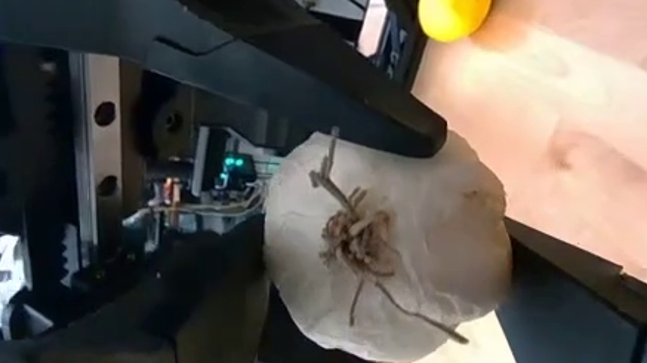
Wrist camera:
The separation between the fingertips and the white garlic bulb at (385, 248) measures 30 millimetres.
